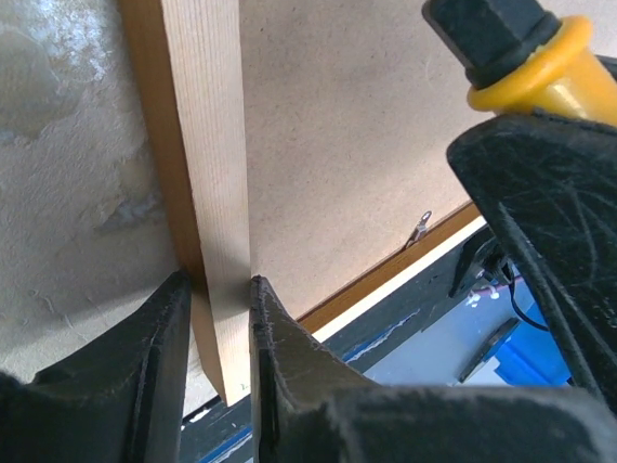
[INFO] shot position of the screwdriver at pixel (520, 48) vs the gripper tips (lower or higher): higher
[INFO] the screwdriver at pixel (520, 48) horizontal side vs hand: right
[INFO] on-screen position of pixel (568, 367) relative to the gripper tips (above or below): below
